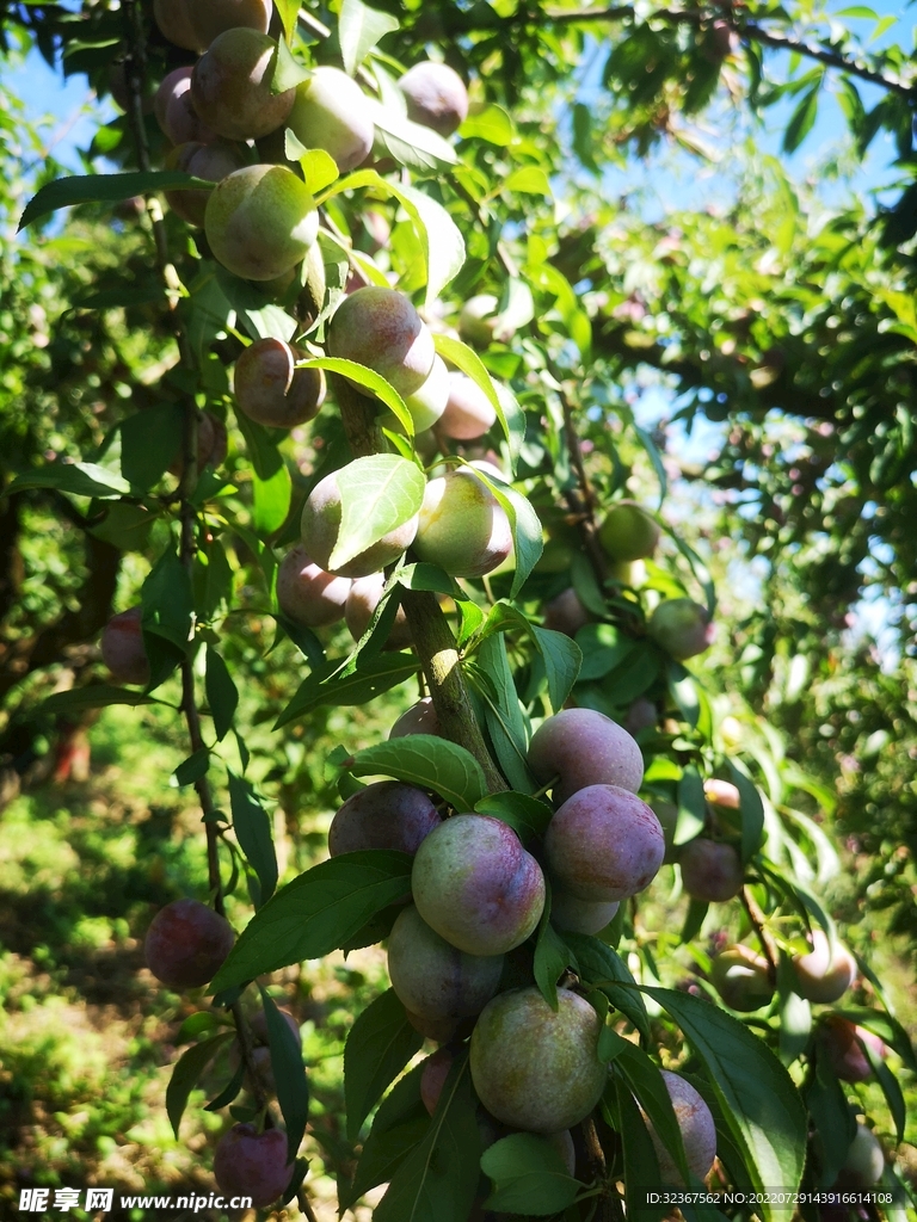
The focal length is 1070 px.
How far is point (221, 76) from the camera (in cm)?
41.1
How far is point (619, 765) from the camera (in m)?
0.362
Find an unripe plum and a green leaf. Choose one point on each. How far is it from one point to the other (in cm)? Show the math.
Unripe plum: at (537, 1060), depth ≈ 30.9 cm
Green leaf: at (315, 913), depth ≈ 32.9 cm
Offset in the image plane ≈ 7.6 cm
Depth offset = 32.9 - 30.9 = 2.0 cm
Distance = √(offset in the image plane² + depth offset²) = √(7.6² + 2.0²) = 7.9 cm
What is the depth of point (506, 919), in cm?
31.2
